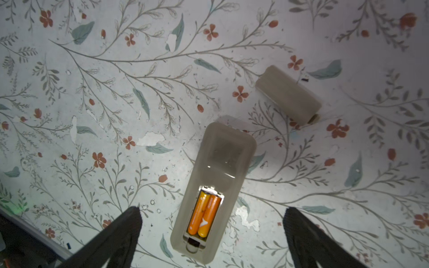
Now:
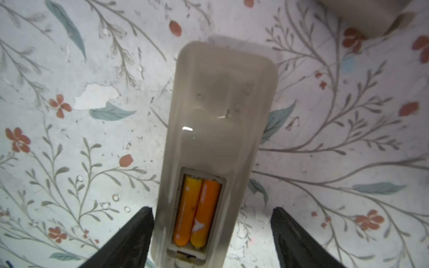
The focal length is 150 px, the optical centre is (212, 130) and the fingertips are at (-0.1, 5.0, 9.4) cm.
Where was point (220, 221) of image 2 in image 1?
[217, 221]
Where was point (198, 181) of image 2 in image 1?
[207, 195]
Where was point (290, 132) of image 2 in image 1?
[262, 169]
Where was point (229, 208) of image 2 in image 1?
[223, 213]
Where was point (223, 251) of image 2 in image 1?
[217, 242]
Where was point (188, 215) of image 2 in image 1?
[199, 215]
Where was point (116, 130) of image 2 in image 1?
[160, 159]
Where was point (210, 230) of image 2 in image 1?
[211, 226]
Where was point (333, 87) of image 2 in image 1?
[285, 146]
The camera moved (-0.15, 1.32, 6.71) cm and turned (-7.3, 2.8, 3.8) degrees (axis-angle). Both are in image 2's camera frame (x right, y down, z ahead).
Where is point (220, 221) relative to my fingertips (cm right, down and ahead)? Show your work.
Match in image 1: (217, 221)
Lens distortion: small, but non-square pixels can throw off triangulation
Estimated depth ≈ 8.4 cm
Right of the camera ≈ 0.4 cm
Down from the camera ≈ 4.8 cm
From the fingertips = (right, down, depth) − fingertips = (0.4, 4.8, 8.4) − (-0.1, 5.0, 9.4) = (0.5, -0.2, -1.0) cm
Would closing now pinch that exact spot? yes
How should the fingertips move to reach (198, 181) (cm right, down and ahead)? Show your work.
Match in image 1: (207, 195)
Lens distortion: small
Without the rotation = (207, 195) rotated by (7.3, -2.8, -3.8) degrees = (204, 174)
Shift in y = 174 − 181 = -7 px, too small to triangulate
Estimated depth ≈ 8.0 cm
Right of the camera ≈ -0.8 cm
Down from the camera ≈ 2.5 cm
From the fingertips = (right, down, depth) − fingertips = (-0.8, 2.5, 8.0) − (-0.1, 5.0, 9.4) = (-0.7, -2.5, -1.4) cm
Would closing now pinch that exact spot? no
